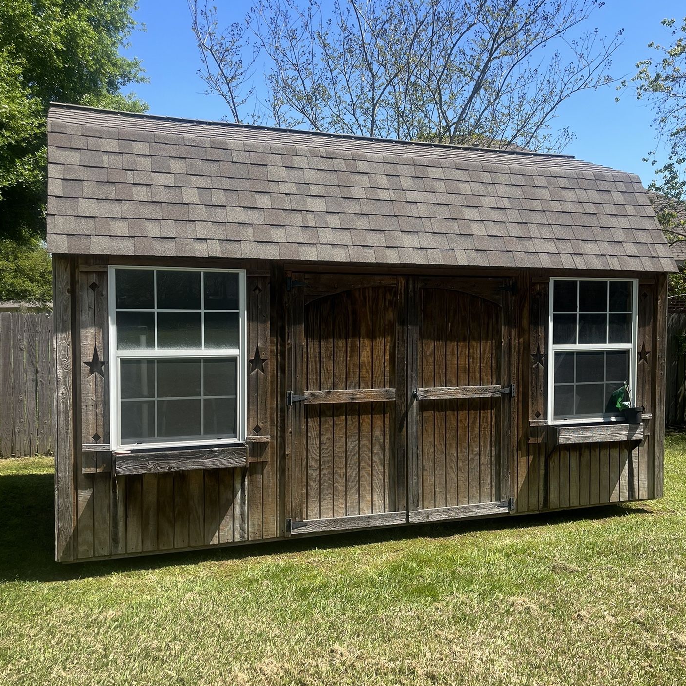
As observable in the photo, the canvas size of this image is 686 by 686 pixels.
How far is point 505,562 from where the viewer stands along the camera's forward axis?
4.44 meters

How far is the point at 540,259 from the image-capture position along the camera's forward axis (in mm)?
5085

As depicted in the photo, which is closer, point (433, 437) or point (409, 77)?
point (433, 437)

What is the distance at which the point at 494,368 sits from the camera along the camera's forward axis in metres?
5.24

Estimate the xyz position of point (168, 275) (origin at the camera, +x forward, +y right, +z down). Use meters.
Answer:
(4.31, -1.27, -0.49)

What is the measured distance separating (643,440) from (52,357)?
524 centimetres

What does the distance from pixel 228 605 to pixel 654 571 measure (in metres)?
3.01

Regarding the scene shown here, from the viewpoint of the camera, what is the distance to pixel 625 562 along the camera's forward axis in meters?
4.44

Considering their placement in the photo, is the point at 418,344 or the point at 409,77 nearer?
the point at 418,344

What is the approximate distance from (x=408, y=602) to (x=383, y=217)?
292 cm

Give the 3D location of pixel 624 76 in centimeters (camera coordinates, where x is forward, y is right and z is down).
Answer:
(1481, 704, -666)

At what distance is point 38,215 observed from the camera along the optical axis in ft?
46.5

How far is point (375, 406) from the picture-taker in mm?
4954

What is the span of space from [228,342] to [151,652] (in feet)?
7.01

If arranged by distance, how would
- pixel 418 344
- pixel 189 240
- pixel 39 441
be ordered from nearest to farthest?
pixel 189 240, pixel 418 344, pixel 39 441

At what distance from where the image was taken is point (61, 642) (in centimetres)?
324

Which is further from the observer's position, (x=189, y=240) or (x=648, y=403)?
(x=648, y=403)

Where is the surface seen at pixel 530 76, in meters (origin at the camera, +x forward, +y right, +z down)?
(15.40, 4.87, -6.93)

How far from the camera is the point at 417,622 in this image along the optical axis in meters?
3.46

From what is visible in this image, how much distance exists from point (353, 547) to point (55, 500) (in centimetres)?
230

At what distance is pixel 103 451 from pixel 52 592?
95 cm

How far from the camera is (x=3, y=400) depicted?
7.75 metres

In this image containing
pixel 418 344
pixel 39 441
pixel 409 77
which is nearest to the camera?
pixel 418 344
